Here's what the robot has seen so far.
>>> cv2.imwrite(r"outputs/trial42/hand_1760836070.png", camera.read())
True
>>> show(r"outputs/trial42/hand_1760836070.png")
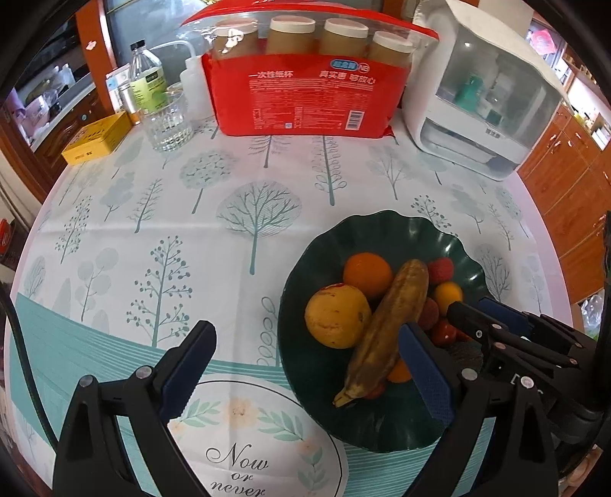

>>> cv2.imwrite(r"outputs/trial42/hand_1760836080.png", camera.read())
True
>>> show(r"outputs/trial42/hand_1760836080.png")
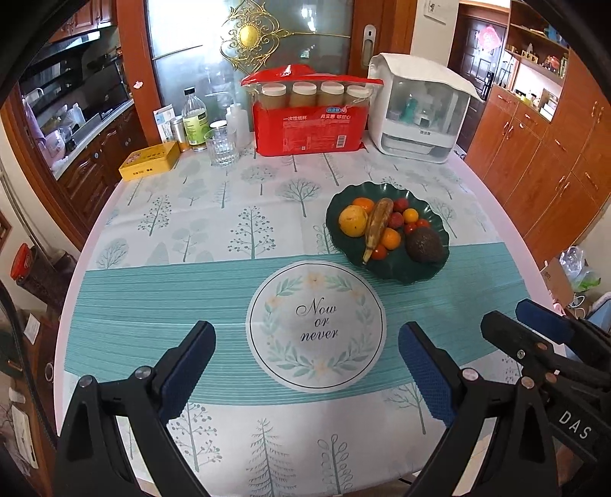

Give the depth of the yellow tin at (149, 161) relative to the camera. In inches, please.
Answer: 20.0 inches from the camera.
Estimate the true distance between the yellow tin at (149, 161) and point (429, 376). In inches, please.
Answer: The distance is about 28.4 inches.
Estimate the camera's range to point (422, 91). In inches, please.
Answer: Roughly 17.2 inches.
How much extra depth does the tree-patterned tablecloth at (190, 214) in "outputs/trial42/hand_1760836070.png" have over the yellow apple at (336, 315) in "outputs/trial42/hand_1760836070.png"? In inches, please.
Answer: 3.8 inches.
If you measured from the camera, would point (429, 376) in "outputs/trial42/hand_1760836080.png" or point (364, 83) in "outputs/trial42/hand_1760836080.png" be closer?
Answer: It looks like point (429, 376) in "outputs/trial42/hand_1760836080.png" is nearer.
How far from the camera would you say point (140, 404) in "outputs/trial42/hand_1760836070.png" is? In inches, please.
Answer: Around 2.0 inches.
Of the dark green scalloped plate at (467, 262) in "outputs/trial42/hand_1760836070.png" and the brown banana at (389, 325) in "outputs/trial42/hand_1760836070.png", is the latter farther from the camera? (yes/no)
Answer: No
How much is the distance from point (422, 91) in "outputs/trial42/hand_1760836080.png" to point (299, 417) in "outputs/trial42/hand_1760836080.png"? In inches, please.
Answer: They're about 28.8 inches apart.
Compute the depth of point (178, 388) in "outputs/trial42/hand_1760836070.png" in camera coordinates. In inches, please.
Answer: 2.8 inches, roughly.
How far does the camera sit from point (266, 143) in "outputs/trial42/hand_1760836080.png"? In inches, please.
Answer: Roughly 20.8 inches from the viewpoint.
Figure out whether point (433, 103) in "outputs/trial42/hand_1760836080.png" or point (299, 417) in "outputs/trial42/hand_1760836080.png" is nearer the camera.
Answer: It's point (299, 417) in "outputs/trial42/hand_1760836080.png".
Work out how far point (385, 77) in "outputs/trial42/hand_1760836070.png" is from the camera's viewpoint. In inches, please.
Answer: Roughly 9.2 inches.
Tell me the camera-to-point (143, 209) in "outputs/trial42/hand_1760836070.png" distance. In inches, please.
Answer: That's 10.3 inches.
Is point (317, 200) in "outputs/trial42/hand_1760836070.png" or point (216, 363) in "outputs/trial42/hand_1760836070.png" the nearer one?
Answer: Closer: point (216, 363) in "outputs/trial42/hand_1760836070.png"
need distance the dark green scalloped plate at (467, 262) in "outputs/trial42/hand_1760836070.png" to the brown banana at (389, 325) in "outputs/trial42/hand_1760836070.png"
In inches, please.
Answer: Close to 6.3 inches.
